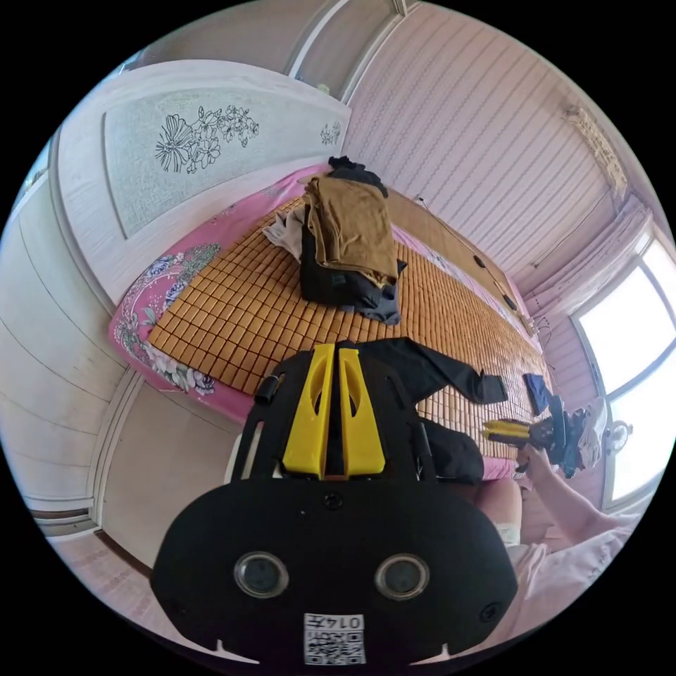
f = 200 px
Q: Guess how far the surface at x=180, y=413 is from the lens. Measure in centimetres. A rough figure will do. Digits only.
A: 67
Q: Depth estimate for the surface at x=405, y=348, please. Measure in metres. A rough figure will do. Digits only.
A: 0.57
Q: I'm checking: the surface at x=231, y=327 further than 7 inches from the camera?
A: Yep
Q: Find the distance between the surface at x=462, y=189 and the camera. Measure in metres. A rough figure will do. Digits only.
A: 1.34
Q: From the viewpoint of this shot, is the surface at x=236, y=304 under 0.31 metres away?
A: Nope
